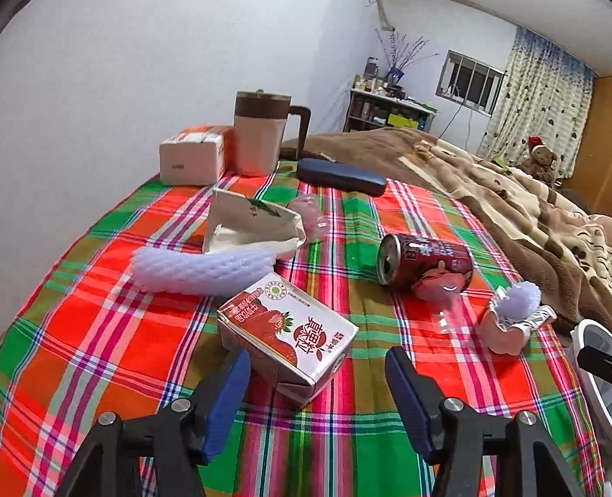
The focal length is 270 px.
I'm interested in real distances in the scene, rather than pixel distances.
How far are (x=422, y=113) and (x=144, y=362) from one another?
8.000ft

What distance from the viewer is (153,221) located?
0.896ft

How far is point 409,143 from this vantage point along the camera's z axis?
3.212 ft

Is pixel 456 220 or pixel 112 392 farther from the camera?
pixel 456 220

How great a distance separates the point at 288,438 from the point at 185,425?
85mm

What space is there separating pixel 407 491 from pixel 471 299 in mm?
208

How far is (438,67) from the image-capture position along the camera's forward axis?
76.48 inches

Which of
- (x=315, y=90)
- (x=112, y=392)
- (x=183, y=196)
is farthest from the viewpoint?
(x=315, y=90)

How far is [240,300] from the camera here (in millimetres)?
159

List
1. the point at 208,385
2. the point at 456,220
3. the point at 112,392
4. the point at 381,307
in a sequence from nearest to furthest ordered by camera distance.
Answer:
1. the point at 208,385
2. the point at 112,392
3. the point at 381,307
4. the point at 456,220

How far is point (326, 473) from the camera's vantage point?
107 millimetres

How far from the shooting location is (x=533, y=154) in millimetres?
1715

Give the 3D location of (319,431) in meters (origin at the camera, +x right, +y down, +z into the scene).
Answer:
(0.006, 0.104, 0.128)

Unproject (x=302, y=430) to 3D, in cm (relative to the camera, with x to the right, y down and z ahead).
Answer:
(-0.3, 10.2, 12.8)

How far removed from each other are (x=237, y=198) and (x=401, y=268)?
0.153m

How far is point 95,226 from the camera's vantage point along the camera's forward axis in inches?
9.74

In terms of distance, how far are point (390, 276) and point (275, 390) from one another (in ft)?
0.442

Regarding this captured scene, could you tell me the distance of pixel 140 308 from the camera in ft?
0.581

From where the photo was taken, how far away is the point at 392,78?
7.059 ft

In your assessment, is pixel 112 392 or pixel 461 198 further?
pixel 461 198

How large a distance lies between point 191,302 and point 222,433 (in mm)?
138

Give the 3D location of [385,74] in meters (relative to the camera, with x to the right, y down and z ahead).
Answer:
(0.730, -1.729, 2.162)

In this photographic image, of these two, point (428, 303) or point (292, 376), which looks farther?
point (428, 303)
